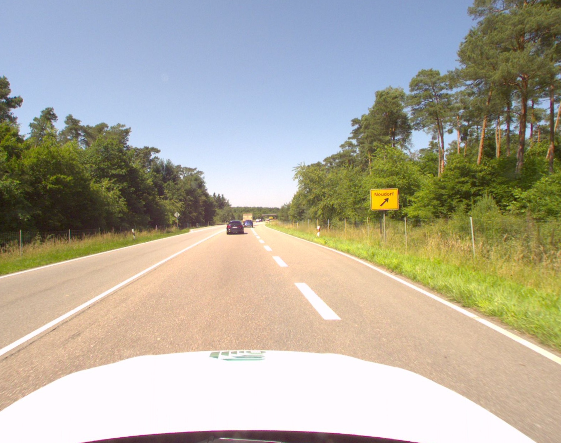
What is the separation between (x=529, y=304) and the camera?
5.51 metres

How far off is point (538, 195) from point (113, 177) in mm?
37870

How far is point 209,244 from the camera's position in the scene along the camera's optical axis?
2130 centimetres

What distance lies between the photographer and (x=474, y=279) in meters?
8.10

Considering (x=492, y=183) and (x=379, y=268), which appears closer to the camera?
(x=379, y=268)

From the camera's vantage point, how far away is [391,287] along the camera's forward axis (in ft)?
26.0

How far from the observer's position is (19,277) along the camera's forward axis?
8847 millimetres

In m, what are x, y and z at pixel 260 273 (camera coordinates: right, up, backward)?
(-0.62, -1.42, -9.68)

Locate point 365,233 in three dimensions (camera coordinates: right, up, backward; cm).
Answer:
(503, -69, -2228)

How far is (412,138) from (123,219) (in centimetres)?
5277

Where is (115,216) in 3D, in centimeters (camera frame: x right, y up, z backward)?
(-1680, 52, -3329)

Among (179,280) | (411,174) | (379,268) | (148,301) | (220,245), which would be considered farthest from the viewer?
(411,174)

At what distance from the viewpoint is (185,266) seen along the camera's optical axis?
1107cm

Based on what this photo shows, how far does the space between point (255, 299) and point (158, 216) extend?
48.8m

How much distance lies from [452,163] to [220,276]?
94.3 ft

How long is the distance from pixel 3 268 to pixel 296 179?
3288 centimetres

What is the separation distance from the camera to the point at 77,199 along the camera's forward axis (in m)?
26.5

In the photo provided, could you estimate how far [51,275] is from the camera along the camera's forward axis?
30.0 ft

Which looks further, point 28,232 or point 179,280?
point 28,232

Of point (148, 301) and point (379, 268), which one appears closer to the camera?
point (148, 301)

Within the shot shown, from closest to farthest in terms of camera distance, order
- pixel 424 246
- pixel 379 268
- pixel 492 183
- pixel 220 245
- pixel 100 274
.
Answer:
pixel 100 274, pixel 379 268, pixel 424 246, pixel 220 245, pixel 492 183

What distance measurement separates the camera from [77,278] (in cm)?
868

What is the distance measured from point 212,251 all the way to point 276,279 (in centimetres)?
863
